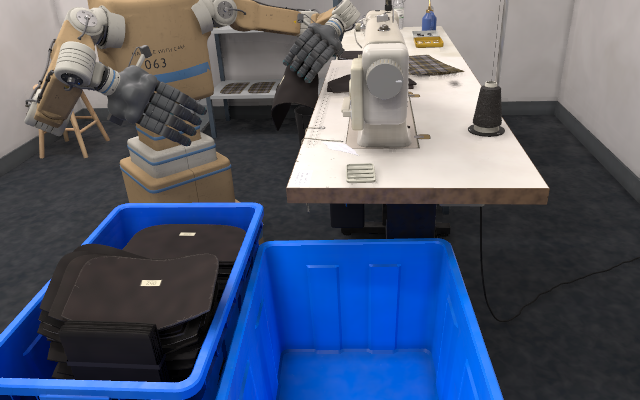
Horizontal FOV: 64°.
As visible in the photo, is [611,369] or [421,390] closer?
[421,390]

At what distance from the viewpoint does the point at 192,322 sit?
0.904 m

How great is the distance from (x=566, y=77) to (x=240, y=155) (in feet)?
7.337

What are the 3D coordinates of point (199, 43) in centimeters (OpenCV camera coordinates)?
(-41.9, -54.4, 177.8)

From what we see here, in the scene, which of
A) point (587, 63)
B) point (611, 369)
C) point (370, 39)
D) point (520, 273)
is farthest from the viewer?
point (587, 63)

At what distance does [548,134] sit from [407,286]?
8.185 ft

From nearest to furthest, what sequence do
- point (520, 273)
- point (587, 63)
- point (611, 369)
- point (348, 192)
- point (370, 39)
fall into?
point (348, 192) < point (370, 39) < point (611, 369) < point (520, 273) < point (587, 63)

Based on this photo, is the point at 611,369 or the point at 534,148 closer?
the point at 611,369

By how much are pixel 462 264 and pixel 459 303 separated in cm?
109.5

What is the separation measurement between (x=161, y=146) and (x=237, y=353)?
1.108 meters

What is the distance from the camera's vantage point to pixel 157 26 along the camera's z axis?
5.401 feet

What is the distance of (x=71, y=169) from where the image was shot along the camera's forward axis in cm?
317.0

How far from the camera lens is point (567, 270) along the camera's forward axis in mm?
2018

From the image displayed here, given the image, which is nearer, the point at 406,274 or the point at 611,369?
the point at 406,274

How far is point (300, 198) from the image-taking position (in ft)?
3.502

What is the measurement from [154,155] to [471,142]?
110.8 cm

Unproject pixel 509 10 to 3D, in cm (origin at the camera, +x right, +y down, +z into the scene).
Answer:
(124.6, -124.6, 336.8)

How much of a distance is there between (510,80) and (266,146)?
176.3 cm

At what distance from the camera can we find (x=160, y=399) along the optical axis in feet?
2.579

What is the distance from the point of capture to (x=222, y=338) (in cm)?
94.1

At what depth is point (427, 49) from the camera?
2.385 metres

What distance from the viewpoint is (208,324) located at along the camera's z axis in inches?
36.25

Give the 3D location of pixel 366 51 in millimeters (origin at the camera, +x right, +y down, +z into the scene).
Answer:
(96, -307, 1059)
